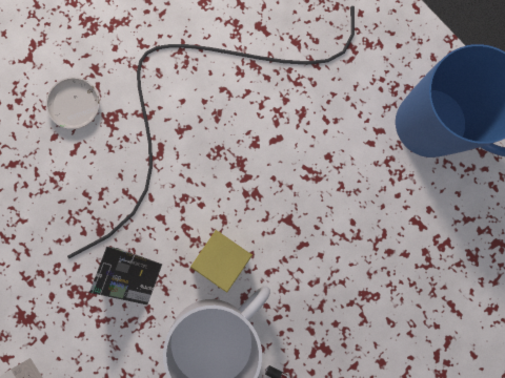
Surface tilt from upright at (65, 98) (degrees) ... 90°
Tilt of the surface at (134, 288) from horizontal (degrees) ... 54°
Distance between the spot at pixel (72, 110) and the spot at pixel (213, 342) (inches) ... 11.6 inches
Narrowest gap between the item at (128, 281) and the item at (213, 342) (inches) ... 1.3 inches
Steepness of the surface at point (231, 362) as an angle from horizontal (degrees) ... 0°
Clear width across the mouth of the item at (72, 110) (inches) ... 2.2 inches
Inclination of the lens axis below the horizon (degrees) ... 81°
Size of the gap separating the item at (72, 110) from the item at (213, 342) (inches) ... 8.8 inches
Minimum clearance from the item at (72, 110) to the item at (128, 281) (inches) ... 5.4 inches
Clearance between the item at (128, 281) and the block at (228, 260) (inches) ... 1.2 inches
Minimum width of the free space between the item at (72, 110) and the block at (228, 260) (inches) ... 7.1 inches
